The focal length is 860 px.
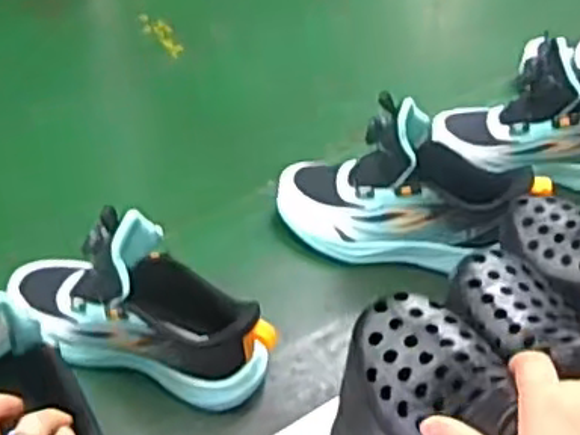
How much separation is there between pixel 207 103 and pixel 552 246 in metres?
0.70

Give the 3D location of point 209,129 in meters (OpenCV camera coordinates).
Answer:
(-0.113, -0.120, 1.227)

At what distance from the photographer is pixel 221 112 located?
121.2cm

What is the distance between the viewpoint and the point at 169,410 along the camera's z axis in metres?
0.68

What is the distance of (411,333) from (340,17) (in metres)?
0.75

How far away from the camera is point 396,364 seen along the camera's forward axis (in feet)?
1.57

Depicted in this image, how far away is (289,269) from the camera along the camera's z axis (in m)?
0.81

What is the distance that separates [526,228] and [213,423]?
0.29 metres

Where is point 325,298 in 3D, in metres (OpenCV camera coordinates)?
(0.032, 0.075, 0.780)

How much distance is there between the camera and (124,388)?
67.6cm

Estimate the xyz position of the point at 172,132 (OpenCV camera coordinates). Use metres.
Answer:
(-0.170, -0.120, 1.274)

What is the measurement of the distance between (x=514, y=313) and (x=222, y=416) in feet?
0.89

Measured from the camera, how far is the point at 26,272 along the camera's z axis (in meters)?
0.69

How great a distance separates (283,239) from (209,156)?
1.489 feet

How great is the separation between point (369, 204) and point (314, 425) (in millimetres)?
206

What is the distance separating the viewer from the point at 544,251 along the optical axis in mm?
607

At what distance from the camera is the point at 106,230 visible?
0.61m

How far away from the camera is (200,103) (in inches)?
48.12
